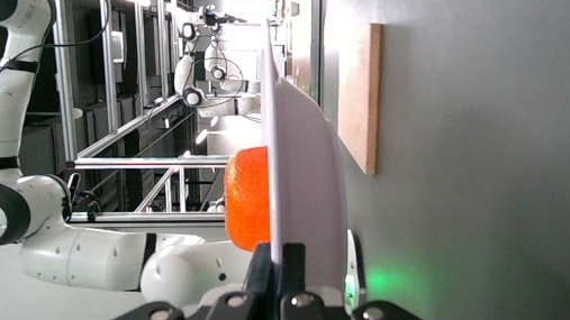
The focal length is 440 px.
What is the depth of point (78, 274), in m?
0.805
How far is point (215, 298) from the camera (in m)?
0.752
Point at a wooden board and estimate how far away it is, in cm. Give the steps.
Location: (360, 46)
Opposite edges: (355, 160), (361, 25)
Span in the image = √((361 - 355)² + (160 - 25)²) = 135 px
Physical span ≈ 23.7 cm
Depth = focal length · physical span / span in the image = 440 · 23.7 / 135 = 77.2 cm
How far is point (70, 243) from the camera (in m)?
0.823
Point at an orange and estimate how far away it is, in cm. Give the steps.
Location: (245, 171)
Opposite edges: (245, 150), (247, 250)
Span in the image = √((247 - 245)² + (250 - 150)²) = 100 px
Physical span ≈ 5.4 cm
Depth = focal length · physical span / span in the image = 440 · 5.4 / 100 = 23.8 cm
